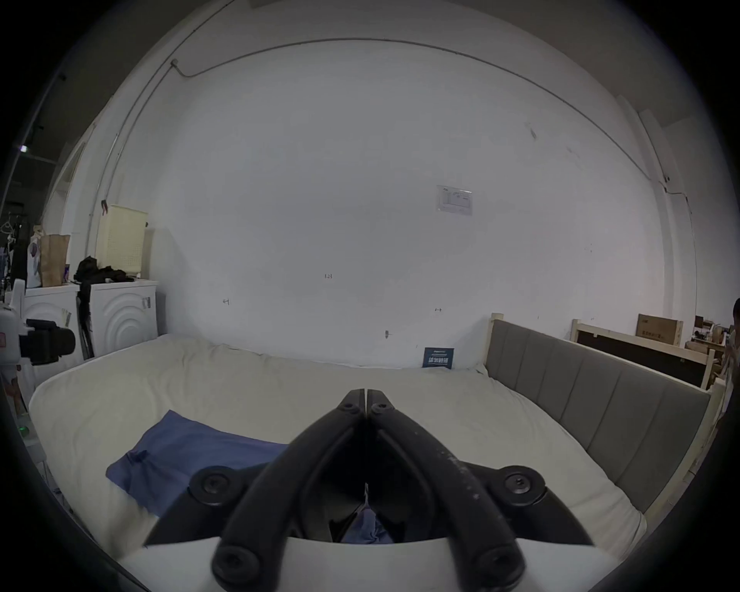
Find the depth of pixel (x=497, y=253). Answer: 115.8 centimetres.
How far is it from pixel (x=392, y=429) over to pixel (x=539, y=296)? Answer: About 157.0 centimetres.
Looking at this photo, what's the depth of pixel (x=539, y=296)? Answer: 117.5 centimetres.
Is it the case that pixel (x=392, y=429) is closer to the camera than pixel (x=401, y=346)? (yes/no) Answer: Yes.
